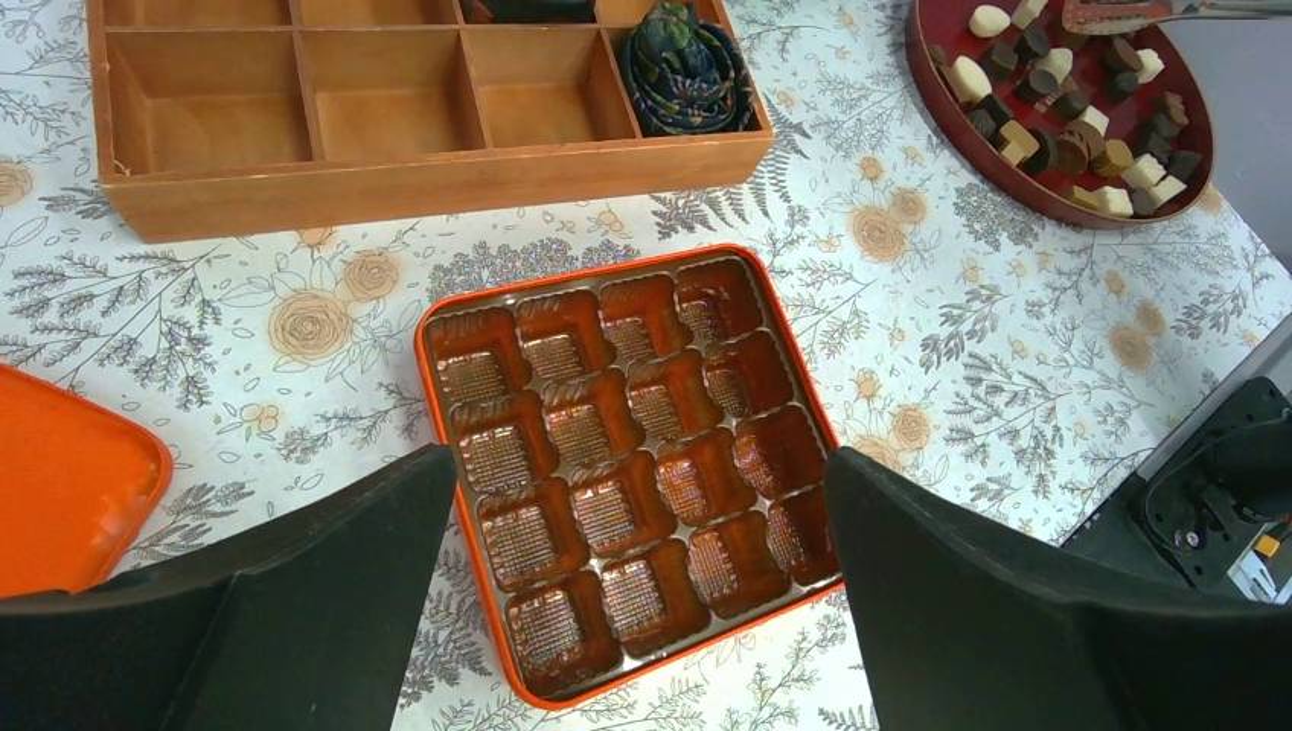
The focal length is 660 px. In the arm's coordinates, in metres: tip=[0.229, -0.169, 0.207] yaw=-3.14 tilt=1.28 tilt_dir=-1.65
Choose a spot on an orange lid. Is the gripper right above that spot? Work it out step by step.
Orange lid: pixel (83, 463)
Where the gripper would land: (541, 555)
Offset right in the picture ≈ -0.202 m
Offset up in the picture ≈ 0.031 m
Picture right, in the arm's axes = (cos(yaw), sin(yaw)) = (cos(-3.14), sin(-3.14)) = (-1.000, -0.002)
Picture up, in the arm's axes = (-sin(yaw), cos(yaw)) = (0.002, -1.000)
Move = offset right × picture right + offset up × picture up = -0.202 × (-1.000, -0.002) + 0.031 × (0.002, -1.000) = (0.202, -0.031) m
Target = tip + move = (0.229, -0.169) + (0.202, -0.031) = (0.431, -0.200) m
Distance to move = √(0.202² + (-0.031)²) = 0.204 m
Lined up (within 0.02 m)? 0.204 ≥ 0.02, so no
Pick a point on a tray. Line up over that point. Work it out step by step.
Tray: pixel (630, 419)
Where the gripper would land: (541, 555)
Offset right in the picture ≈ 0.039 m
Offset up in the picture ≈ 0.068 m
Picture right, in the arm's axes = (cos(yaw), sin(yaw)) = (cos(-3.14), sin(-3.14)) = (-1.000, -0.002)
Picture up, in the arm's axes = (-sin(yaw), cos(yaw)) = (0.002, -1.000)
Move = offset right × picture right + offset up × picture up = 0.039 × (-1.000, -0.002) + 0.068 × (0.002, -1.000) = (-0.039, -0.068) m
Target = tip + move = (0.229, -0.169) + (-0.039, -0.068) = (0.190, -0.237) m
Distance to move = √((-0.039)² + (-0.068)²) = 0.078 m
Lined up already (within 0.02 m)? 0.078 ≥ 0.02, so no
